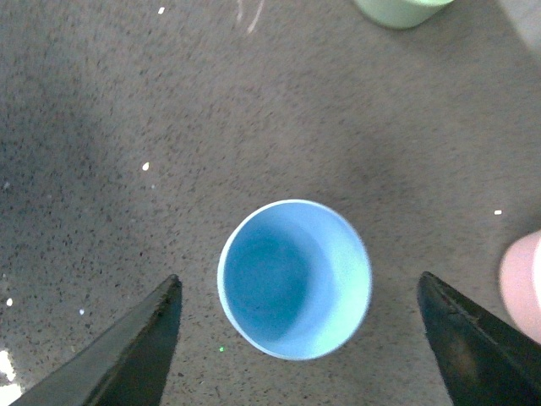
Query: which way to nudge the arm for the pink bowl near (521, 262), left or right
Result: Right
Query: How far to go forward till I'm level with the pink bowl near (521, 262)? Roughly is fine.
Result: 6 in
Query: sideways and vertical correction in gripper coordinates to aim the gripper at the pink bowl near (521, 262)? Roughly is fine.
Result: Right: 8 in, down: 4 in
